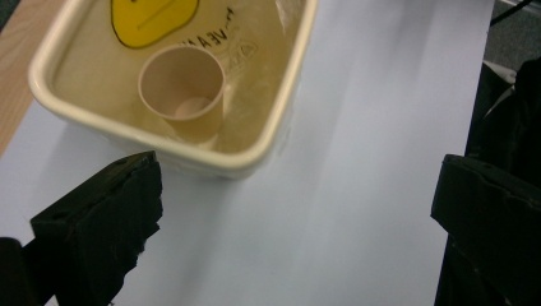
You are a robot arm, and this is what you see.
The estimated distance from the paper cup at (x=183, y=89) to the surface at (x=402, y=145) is 0.262 m.
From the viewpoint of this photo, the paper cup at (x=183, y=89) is 0.298 m away.
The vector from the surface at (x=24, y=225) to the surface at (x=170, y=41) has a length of 0.247 m.
